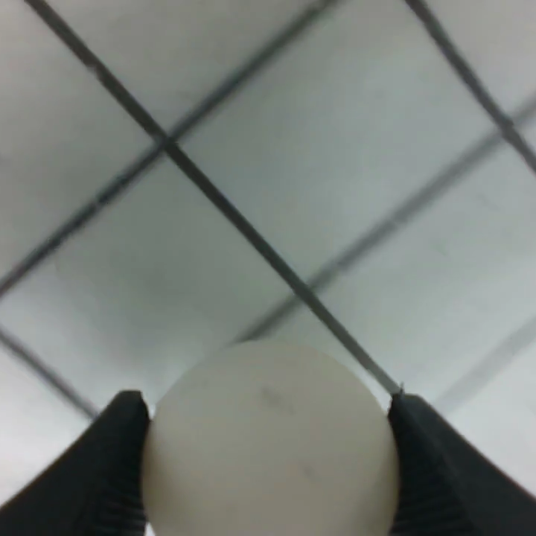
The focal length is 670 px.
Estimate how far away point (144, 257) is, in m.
0.119
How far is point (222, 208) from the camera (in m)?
0.118
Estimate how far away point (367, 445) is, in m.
0.095
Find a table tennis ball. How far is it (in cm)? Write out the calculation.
Location: (271, 462)
Edge pixels: (146, 438), (393, 438)
Apparent size = 393 - 146 = 247 px
Real size ≈ 3.7 cm
Depth = focal length × real size / apparent size = 670 × 3.7 / 247 = 10.0 cm
